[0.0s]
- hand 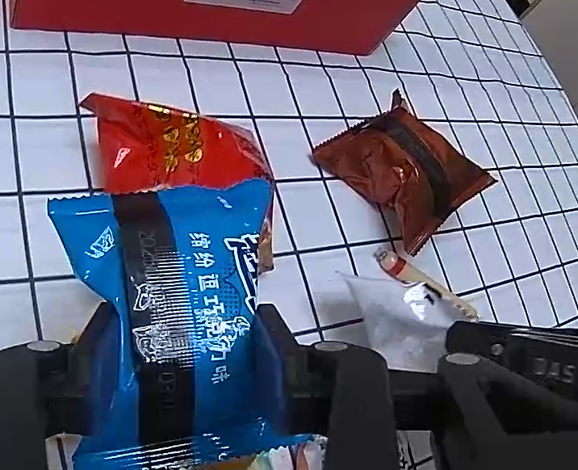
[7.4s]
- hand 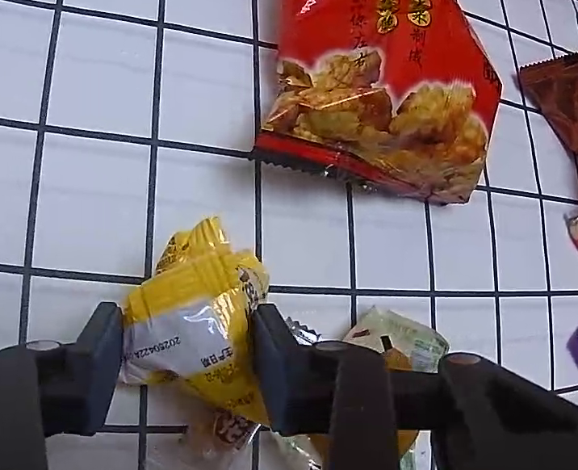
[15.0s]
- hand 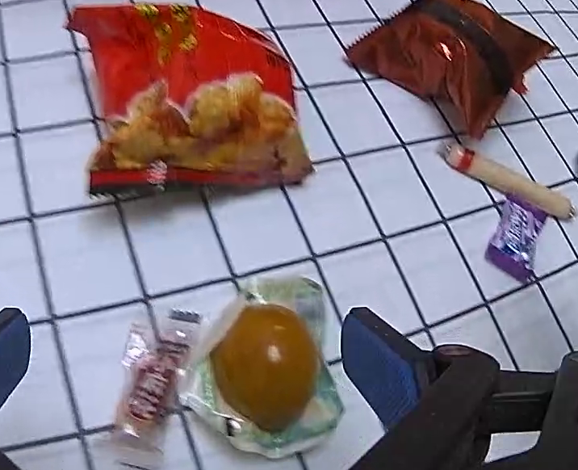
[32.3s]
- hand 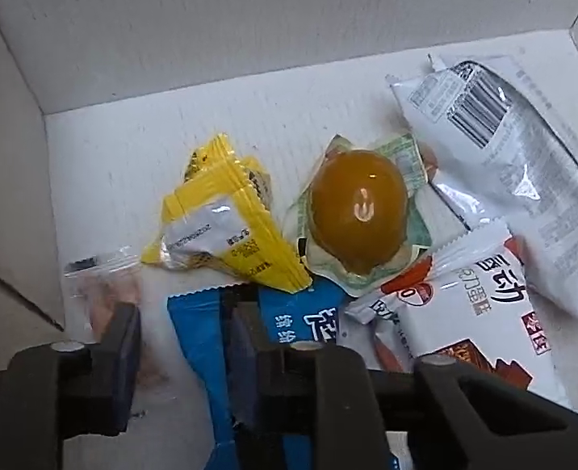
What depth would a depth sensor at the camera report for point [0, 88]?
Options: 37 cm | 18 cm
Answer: 18 cm
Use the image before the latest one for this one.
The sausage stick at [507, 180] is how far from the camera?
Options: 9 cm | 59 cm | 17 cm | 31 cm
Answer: 31 cm
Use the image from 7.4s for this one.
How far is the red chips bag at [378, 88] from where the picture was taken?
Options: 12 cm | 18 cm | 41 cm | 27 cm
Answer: 18 cm
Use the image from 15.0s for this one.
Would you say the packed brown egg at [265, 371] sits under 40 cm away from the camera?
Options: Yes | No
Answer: Yes
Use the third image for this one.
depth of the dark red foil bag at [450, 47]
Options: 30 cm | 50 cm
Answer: 30 cm
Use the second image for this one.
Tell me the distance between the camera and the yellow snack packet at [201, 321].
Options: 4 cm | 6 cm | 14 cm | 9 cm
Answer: 14 cm
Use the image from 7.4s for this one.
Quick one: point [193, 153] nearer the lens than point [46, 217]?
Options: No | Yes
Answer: No
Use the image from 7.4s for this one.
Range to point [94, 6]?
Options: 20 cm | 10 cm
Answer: 20 cm
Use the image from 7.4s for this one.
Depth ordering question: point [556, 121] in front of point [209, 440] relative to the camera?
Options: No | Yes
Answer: No
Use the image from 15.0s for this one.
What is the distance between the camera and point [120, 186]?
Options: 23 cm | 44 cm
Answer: 23 cm
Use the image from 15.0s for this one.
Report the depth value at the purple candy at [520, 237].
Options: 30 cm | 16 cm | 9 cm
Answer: 30 cm
